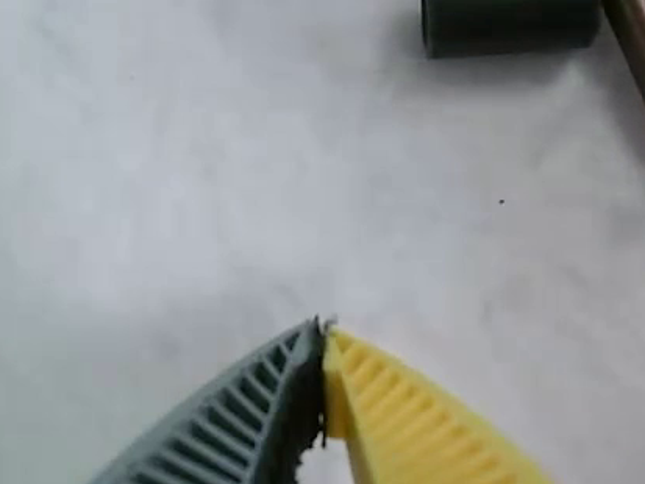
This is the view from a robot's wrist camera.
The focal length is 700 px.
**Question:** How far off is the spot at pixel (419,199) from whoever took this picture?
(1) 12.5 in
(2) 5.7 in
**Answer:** 2

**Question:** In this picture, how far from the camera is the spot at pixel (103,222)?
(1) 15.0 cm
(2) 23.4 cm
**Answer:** 1

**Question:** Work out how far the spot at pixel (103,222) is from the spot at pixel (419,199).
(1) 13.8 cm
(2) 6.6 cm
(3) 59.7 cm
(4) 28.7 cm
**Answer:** 2

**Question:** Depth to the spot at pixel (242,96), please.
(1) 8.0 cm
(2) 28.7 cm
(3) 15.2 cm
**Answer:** 3

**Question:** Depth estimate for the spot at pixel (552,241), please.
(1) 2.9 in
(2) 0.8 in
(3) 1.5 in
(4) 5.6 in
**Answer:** 4

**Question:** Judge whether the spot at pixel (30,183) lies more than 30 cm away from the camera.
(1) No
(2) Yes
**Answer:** 1

